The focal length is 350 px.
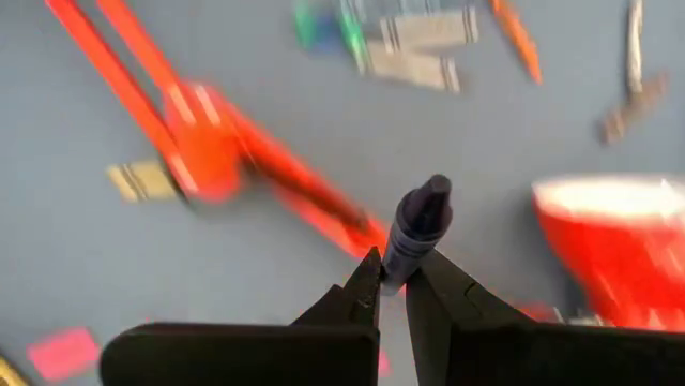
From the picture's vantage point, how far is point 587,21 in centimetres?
29.4

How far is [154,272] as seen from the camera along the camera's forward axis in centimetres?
20.5

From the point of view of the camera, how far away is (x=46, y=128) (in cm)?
20.7

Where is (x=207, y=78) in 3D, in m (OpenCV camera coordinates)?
(-0.092, -0.078, 0.229)

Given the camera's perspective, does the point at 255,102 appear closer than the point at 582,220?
No

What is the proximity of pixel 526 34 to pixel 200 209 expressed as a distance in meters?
0.283

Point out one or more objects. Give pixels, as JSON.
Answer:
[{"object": "dark purple crayon", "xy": [421, 219]}]

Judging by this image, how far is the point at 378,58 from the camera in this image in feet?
0.821

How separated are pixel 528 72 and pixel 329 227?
210mm

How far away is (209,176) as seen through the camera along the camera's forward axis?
18.8 centimetres

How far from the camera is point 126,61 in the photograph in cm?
18.8

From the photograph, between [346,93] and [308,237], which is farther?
[346,93]

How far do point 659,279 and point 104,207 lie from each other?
0.310 m

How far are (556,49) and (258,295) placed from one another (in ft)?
0.984

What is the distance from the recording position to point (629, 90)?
290 millimetres

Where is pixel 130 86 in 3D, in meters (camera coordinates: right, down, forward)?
(-0.116, -0.059, 0.185)

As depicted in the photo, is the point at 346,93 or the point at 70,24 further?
the point at 346,93

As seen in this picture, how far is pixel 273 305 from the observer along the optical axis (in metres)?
0.214
